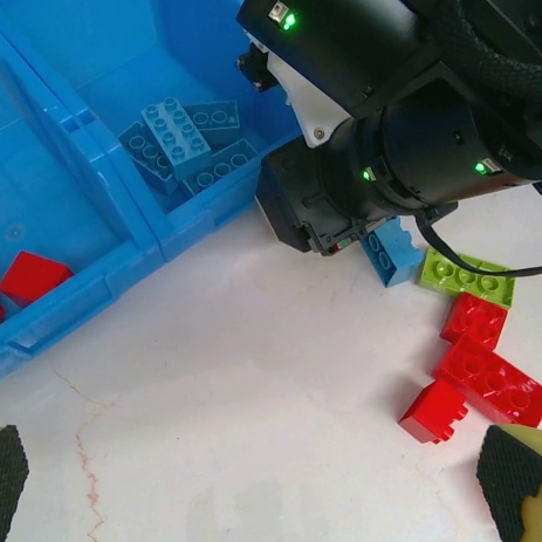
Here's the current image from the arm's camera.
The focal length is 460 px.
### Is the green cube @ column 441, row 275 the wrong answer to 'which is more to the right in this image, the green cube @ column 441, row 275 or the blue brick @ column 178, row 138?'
no

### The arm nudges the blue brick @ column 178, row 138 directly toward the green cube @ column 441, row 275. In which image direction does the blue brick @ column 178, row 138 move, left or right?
right

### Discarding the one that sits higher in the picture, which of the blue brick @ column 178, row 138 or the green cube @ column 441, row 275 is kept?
the green cube

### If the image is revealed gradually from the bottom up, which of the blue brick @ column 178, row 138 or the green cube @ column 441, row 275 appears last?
the blue brick

